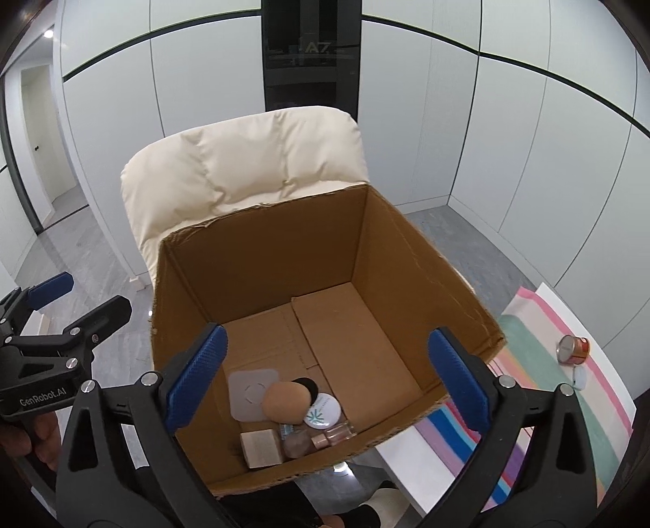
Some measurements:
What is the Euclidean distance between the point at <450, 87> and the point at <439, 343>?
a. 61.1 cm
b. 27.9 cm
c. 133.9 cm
c.

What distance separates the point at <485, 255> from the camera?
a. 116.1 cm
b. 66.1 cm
a.

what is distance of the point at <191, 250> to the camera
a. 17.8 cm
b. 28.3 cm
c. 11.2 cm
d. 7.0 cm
b.

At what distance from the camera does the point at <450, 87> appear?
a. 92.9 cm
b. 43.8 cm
a.

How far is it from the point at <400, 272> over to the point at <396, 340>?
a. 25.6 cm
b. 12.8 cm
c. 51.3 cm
b.

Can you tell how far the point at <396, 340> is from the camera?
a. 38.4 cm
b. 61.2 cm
a.

